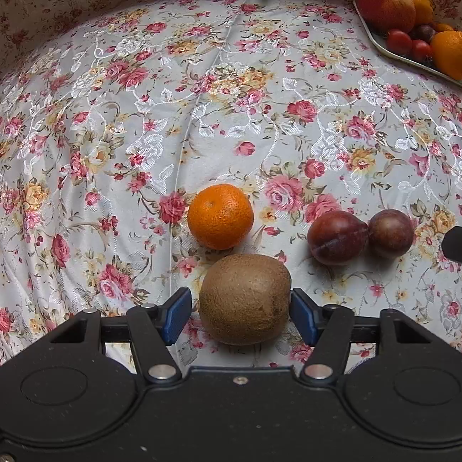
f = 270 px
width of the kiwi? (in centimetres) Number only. 4.6
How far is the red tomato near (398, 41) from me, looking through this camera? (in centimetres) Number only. 20.1
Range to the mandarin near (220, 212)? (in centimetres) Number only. 14.8
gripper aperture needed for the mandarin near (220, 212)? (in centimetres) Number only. 3.9
